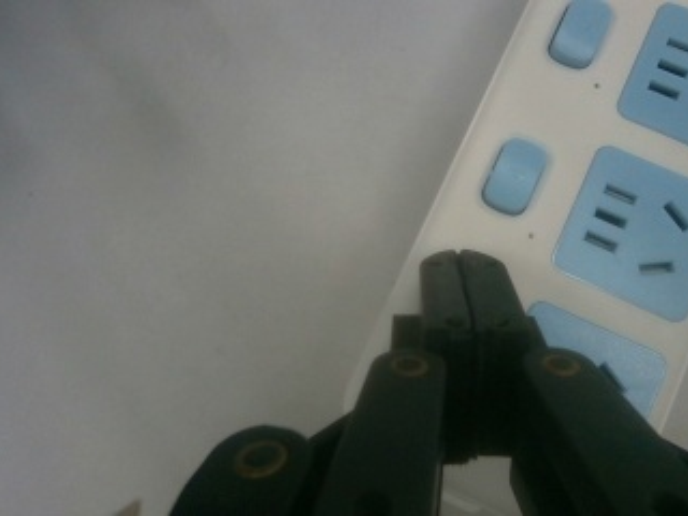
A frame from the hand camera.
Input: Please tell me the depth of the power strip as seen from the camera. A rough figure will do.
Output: About 4 in
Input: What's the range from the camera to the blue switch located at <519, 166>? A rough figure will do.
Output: About 4 in
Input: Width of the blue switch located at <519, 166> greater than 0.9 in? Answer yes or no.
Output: No
